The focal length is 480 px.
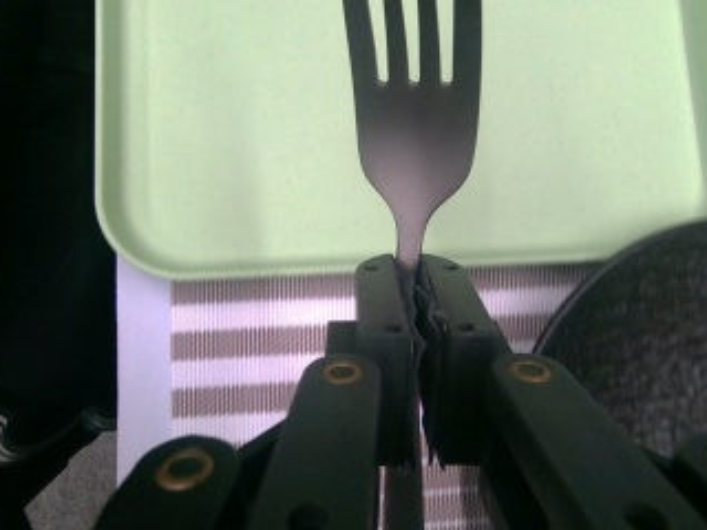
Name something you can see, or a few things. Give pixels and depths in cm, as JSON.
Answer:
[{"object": "fork", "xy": [416, 122], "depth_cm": 10.3}]

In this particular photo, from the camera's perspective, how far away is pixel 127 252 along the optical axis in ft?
0.616

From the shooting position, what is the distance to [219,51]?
20.8 centimetres

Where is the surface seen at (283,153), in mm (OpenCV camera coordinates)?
(-29, -48, 205)

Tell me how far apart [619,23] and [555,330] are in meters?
0.150

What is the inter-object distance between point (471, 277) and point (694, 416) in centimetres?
10.9

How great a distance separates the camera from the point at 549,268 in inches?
8.20

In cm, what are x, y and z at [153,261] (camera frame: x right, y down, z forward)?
(-8.0, -0.1, 19.5)

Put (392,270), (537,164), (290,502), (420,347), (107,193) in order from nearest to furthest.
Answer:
1. (290,502)
2. (420,347)
3. (392,270)
4. (107,193)
5. (537,164)

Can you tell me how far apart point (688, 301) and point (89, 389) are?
294 mm

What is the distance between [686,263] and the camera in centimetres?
19.2

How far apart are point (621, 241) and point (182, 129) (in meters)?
0.196

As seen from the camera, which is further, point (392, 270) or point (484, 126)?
point (484, 126)

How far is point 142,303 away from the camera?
197 mm

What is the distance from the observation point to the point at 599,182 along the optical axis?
0.211 m

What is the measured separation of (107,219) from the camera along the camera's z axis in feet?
0.617

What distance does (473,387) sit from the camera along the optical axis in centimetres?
7.7

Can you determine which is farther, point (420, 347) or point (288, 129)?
point (288, 129)
